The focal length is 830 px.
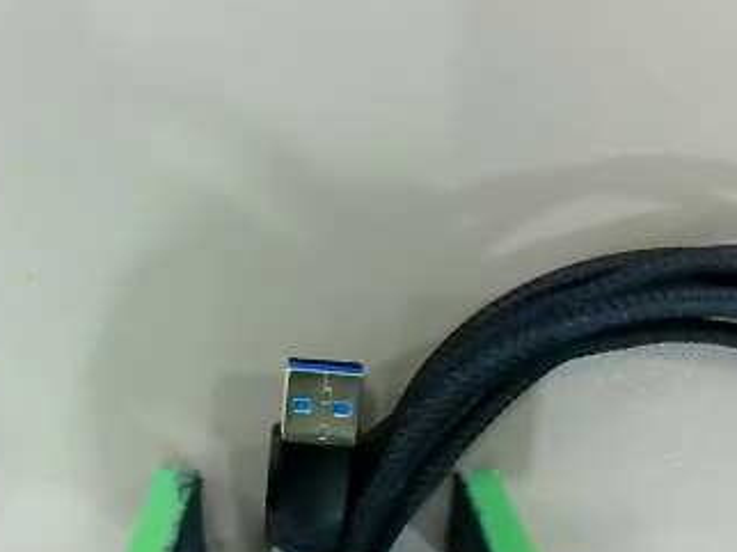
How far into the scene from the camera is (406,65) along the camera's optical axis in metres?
0.126

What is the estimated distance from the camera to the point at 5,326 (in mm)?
136

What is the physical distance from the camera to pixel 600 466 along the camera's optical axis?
0.150 m

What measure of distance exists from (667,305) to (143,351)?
0.291 ft

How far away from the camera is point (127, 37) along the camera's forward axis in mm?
122

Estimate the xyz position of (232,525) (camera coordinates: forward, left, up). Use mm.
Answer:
(151, 25, -47)

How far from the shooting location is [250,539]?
0.152 meters

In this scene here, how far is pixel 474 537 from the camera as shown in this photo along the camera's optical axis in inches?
5.09

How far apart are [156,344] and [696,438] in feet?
0.336

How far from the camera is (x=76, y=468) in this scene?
146mm

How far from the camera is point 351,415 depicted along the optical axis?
0.423 ft

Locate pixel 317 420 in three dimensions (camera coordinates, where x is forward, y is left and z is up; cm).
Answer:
(12.8, 0.8, -2.3)

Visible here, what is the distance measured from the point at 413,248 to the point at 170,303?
1.63 inches

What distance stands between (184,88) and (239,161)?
15mm

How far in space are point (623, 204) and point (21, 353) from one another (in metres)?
0.107

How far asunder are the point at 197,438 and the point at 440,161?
6.5cm

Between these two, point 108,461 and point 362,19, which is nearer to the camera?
point 362,19

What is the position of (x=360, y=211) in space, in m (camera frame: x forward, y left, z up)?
(0.133, 0.001, 0.010)

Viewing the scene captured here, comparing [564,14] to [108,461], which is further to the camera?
[108,461]

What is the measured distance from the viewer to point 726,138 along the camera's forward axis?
0.132 metres
